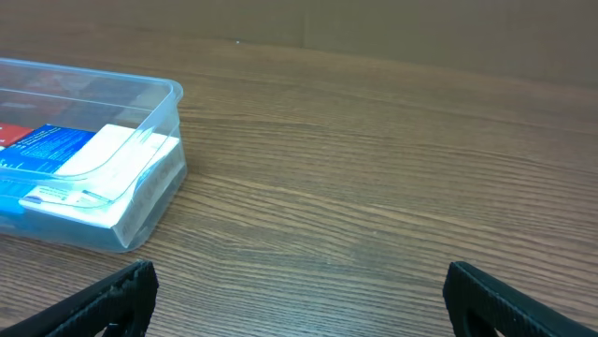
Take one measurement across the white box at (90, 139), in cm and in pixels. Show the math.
Actual span ≈ 15.9 cm
Opposite edges: (76, 246), (99, 71)
Apparent span = √((99 - 76)² + (246 - 71)²) = 177 px
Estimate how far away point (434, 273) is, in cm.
25.5
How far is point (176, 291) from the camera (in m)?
0.233
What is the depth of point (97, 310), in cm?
7.0
